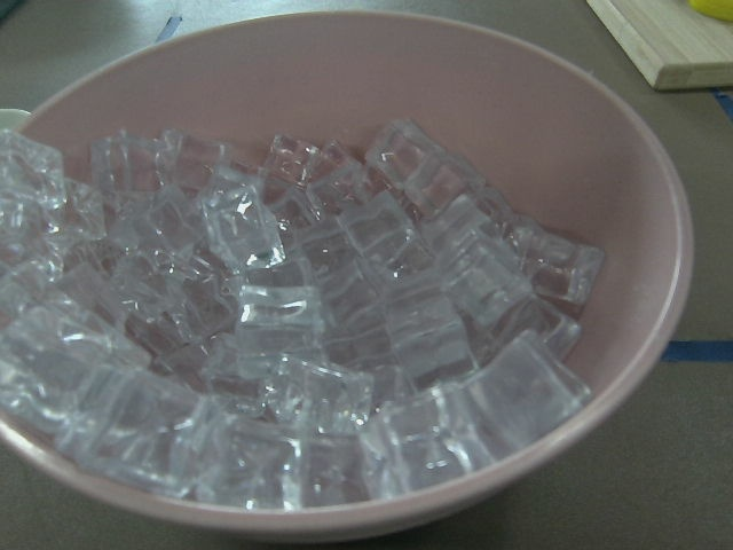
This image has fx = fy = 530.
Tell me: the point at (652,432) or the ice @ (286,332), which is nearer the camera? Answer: ice @ (286,332)
